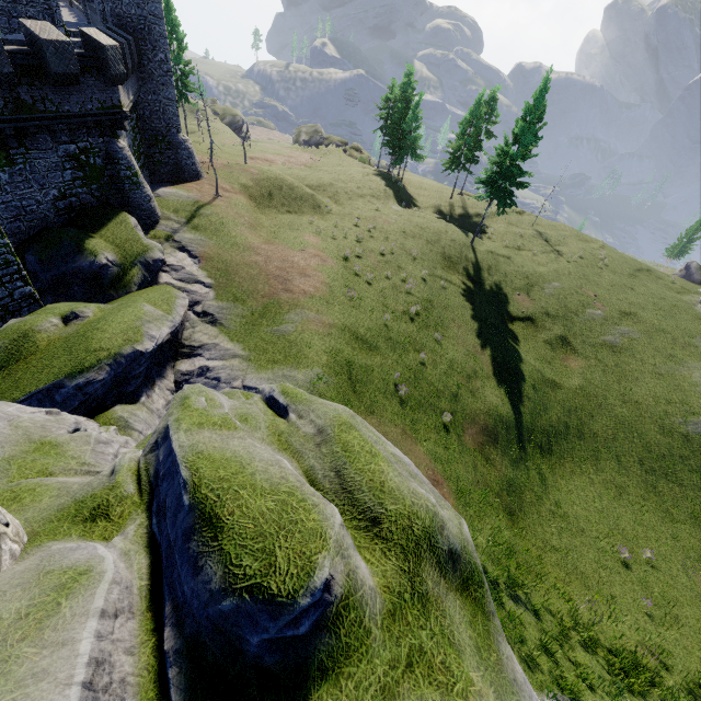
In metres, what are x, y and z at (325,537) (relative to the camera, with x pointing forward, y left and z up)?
(2.88, 0.20, -1.53)

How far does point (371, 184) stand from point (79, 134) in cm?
3167

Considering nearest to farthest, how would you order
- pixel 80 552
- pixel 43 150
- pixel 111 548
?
pixel 80 552, pixel 111 548, pixel 43 150

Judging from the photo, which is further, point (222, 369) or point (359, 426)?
point (222, 369)

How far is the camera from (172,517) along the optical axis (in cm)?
369

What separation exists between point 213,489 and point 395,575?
1876mm

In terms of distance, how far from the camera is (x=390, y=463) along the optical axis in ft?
15.0

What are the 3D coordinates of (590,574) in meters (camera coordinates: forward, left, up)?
(18.27, -12.53, -11.67)

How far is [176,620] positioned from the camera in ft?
9.62

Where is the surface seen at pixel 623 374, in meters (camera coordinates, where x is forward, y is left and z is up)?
(28.86, -22.50, -1.94)

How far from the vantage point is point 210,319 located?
20.4m

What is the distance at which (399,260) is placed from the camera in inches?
1229

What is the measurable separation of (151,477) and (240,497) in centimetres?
313

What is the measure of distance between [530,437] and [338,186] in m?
34.2

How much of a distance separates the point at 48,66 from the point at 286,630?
83.9 feet

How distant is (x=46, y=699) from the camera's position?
6.93ft

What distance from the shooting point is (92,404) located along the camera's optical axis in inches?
527

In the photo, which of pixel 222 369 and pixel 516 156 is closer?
pixel 222 369

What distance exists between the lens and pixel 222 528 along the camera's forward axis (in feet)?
9.29

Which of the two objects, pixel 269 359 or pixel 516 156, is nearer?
pixel 269 359

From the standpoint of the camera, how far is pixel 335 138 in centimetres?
6812

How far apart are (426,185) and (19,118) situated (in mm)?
50255

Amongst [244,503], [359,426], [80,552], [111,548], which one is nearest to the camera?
[244,503]
